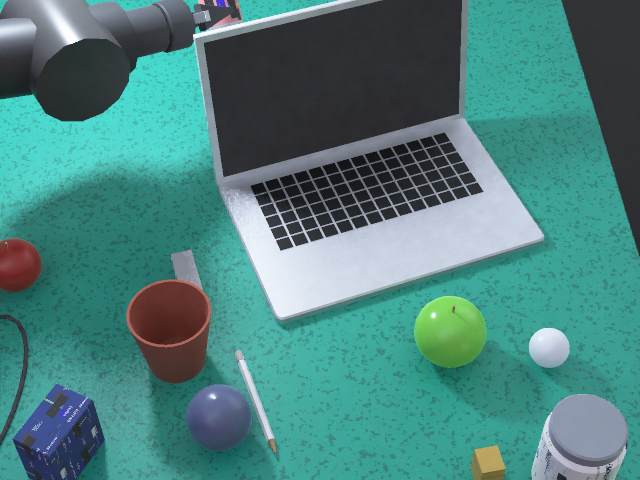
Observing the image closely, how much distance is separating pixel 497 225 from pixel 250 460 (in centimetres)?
41.6

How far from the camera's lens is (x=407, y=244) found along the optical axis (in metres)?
1.265

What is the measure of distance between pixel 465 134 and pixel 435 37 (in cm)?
14.1

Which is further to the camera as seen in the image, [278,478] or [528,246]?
[528,246]

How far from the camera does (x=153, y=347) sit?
108.6cm

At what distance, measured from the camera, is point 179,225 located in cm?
130.2

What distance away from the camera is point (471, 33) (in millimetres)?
1539

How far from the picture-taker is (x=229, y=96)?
4.127 feet

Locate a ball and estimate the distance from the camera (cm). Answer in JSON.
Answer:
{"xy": [549, 347], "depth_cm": 113.7}

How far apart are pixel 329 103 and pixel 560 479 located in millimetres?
538

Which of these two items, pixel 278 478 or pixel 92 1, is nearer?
pixel 278 478

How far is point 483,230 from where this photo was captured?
1279 millimetres

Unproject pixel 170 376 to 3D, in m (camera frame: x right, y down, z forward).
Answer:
(-0.158, 0.144, 1.140)

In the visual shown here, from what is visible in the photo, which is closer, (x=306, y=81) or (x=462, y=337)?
(x=462, y=337)

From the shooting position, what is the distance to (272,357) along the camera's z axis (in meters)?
1.176

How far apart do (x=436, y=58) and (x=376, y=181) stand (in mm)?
169

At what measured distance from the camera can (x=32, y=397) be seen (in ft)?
3.752

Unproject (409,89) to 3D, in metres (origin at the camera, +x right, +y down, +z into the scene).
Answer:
(0.112, -0.188, 1.346)
